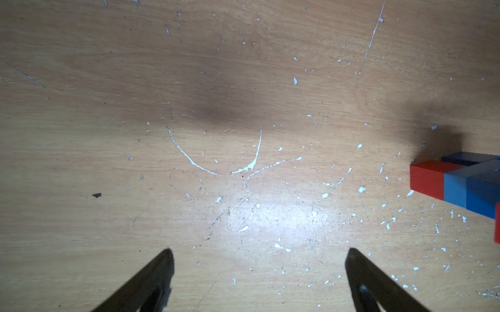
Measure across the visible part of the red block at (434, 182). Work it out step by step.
True size ≈ 4.5 cm
Endpoints: (432, 197), (439, 161)
Size in the image = √((439 - 432)² + (197 - 161)²) = 37 px
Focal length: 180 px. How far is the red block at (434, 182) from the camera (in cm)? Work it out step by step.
Depth = focal length × true size / size in the image = 180 × 4.5 / 37 = 21.9 cm
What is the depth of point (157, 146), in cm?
18.4
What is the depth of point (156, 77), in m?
0.173
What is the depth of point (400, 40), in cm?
20.0
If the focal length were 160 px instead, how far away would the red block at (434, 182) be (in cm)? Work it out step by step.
Depth = focal length × true size / size in the image = 160 × 4.5 / 37 = 19.5 cm
